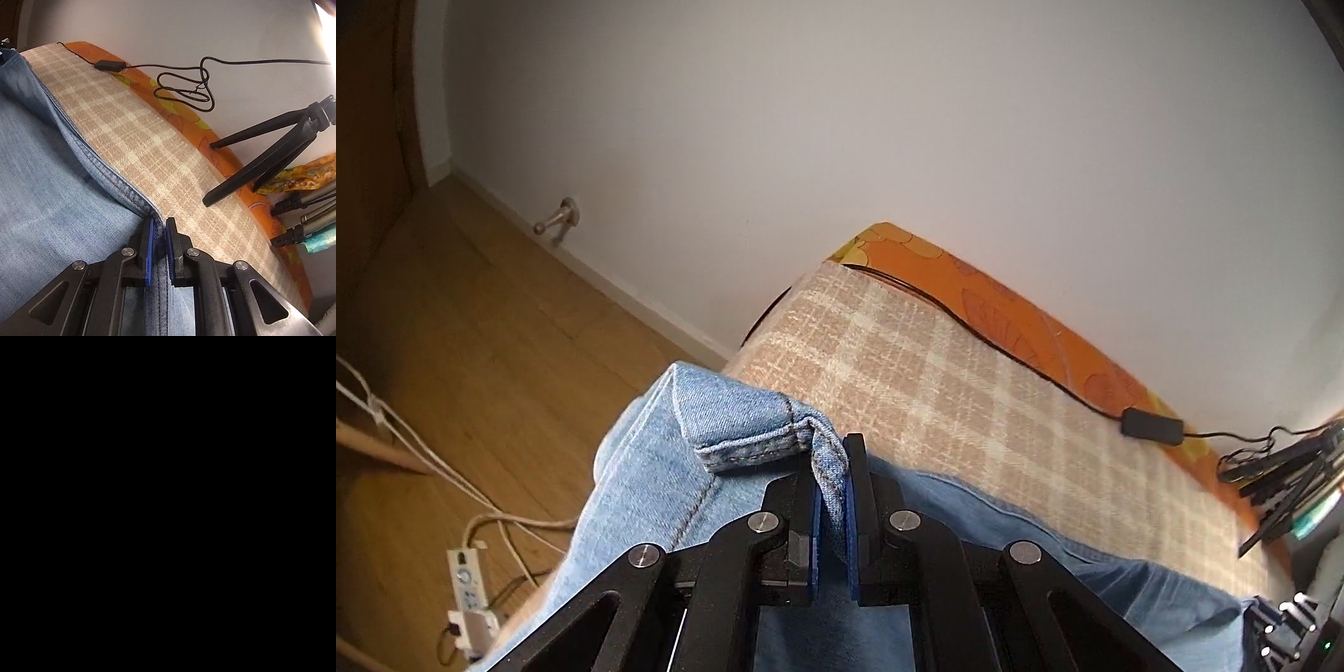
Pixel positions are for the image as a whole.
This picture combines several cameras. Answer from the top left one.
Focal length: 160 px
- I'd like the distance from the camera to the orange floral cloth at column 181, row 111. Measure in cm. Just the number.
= 24.5
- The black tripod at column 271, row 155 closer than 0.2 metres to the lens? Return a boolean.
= True
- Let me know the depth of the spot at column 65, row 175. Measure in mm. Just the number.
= 101
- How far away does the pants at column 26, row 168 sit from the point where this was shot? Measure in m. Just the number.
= 0.085
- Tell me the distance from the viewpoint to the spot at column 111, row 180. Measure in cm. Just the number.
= 11.0
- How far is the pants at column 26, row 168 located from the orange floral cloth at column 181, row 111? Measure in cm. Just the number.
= 22.3
